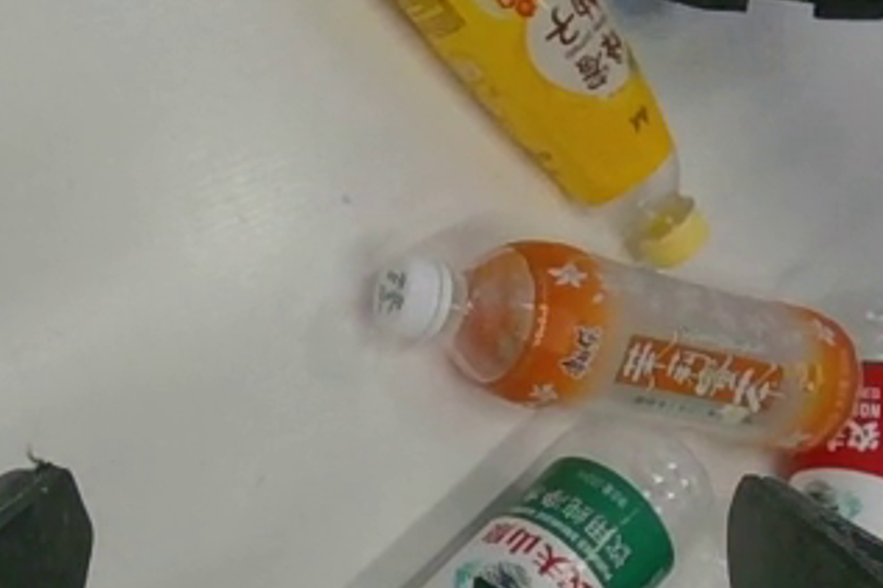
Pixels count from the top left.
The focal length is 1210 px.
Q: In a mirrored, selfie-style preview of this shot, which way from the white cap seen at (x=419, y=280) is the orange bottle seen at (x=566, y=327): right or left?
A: left
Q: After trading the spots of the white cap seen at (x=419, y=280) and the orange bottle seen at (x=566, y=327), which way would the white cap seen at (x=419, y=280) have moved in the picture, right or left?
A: right
